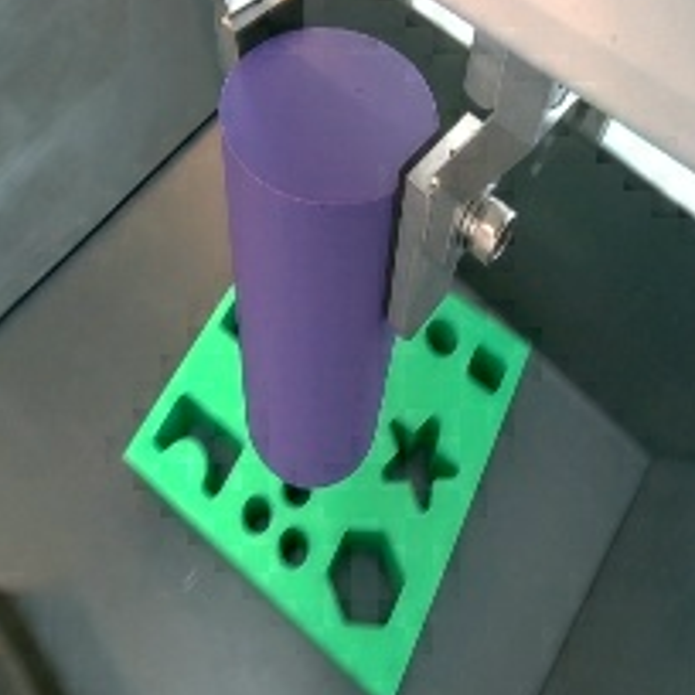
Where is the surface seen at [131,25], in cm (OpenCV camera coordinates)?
(-22.1, -24.7, 52.1)

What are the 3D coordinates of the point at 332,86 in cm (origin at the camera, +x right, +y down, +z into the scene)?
(-0.4, -4.7, 12.5)

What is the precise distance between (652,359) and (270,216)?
15.67 inches

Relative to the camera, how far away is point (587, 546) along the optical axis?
43.2 centimetres

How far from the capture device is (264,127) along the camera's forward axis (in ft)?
0.386

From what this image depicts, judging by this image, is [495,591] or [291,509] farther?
[495,591]

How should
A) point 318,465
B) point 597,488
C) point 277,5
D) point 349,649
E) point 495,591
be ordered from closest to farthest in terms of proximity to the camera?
point 277,5, point 318,465, point 349,649, point 495,591, point 597,488

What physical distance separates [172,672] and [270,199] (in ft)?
1.179

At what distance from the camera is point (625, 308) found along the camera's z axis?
42.0cm

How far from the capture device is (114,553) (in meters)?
0.413

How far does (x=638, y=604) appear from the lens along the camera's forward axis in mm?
390

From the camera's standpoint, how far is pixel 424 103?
4.83 inches

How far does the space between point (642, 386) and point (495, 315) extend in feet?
0.410

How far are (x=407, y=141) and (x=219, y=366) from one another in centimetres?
32.6

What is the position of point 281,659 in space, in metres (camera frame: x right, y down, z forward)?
(-0.049, 0.172, 0.393)

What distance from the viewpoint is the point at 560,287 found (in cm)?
44.9

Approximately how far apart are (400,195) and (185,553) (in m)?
0.363

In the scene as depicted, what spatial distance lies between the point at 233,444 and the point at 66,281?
220mm

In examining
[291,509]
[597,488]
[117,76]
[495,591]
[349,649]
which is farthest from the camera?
[117,76]

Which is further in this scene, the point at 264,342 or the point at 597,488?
the point at 597,488

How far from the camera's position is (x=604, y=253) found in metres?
0.413

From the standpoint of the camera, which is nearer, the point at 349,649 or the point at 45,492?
the point at 349,649

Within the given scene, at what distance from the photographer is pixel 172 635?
39.4 cm
